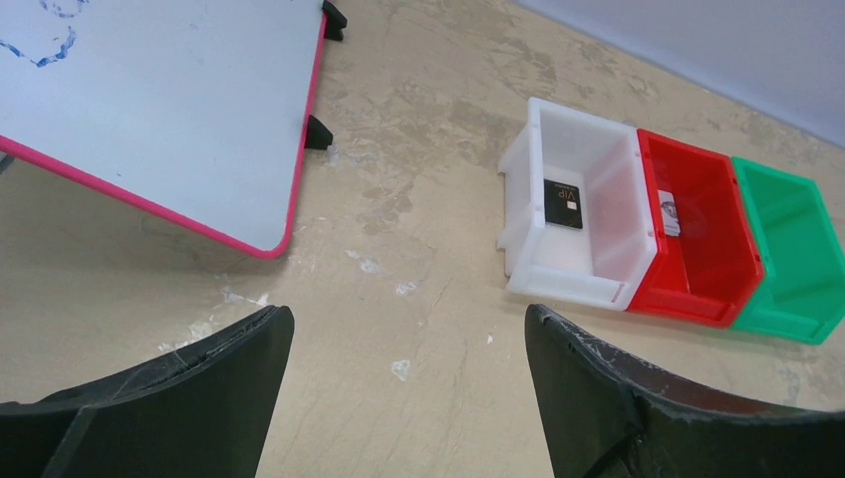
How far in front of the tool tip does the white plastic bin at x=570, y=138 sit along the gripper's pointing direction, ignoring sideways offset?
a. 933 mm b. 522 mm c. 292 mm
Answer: c
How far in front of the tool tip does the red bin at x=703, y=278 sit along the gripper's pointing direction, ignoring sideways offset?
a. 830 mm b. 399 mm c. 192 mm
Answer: c
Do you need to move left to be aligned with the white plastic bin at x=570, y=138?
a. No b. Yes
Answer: a
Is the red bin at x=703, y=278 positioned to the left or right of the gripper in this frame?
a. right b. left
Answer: a
